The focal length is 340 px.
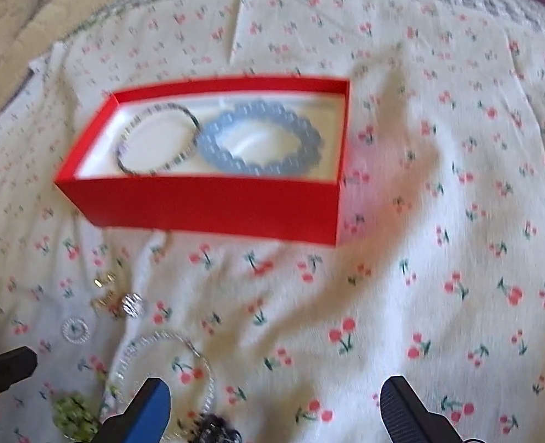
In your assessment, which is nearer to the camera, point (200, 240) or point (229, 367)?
point (229, 367)

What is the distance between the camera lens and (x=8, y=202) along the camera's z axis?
0.280m

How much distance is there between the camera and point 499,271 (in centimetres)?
16.9

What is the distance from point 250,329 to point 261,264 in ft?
0.128

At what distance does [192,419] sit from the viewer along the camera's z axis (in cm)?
15.5

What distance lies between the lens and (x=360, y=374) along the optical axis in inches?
5.79

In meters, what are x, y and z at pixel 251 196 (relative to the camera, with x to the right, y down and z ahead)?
(-0.011, -0.013, 0.171)

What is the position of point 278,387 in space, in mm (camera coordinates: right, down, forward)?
(3, 81, 153)

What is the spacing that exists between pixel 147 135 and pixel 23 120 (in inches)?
14.13

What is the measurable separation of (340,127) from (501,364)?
0.163 metres

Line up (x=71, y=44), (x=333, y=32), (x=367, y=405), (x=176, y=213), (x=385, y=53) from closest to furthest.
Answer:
(x=367, y=405), (x=176, y=213), (x=385, y=53), (x=333, y=32), (x=71, y=44)

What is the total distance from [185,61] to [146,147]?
0.158 meters

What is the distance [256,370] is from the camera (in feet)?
0.527

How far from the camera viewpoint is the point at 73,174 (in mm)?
202

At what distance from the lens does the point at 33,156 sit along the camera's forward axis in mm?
306

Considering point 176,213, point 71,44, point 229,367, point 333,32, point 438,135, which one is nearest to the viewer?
point 229,367

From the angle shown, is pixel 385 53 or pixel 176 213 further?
pixel 385 53

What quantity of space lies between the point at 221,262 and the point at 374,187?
10.8 centimetres

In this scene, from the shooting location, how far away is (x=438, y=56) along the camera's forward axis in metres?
0.268

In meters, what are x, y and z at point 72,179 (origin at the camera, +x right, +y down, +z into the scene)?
(-0.123, -0.032, 0.184)

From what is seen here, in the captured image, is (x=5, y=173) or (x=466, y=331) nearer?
(x=466, y=331)

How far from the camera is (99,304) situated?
0.202m

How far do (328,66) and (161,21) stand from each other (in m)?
0.226
